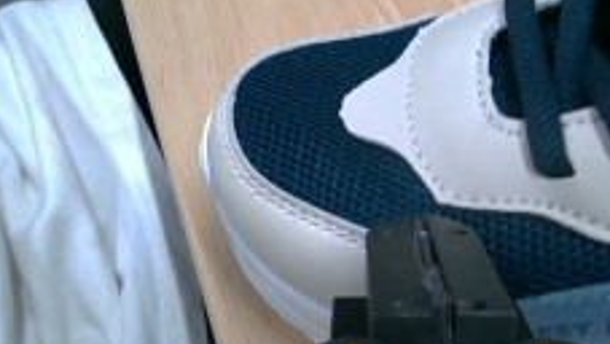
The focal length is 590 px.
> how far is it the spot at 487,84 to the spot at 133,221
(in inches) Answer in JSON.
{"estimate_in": 6.6}
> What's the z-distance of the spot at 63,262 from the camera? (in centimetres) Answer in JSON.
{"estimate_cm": 23.0}
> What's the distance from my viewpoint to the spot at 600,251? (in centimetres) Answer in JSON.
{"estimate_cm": 10.4}
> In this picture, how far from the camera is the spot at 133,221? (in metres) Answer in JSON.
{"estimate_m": 0.244}
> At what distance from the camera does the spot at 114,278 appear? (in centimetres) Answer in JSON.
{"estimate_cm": 23.0}
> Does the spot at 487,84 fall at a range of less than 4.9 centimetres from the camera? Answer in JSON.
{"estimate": false}
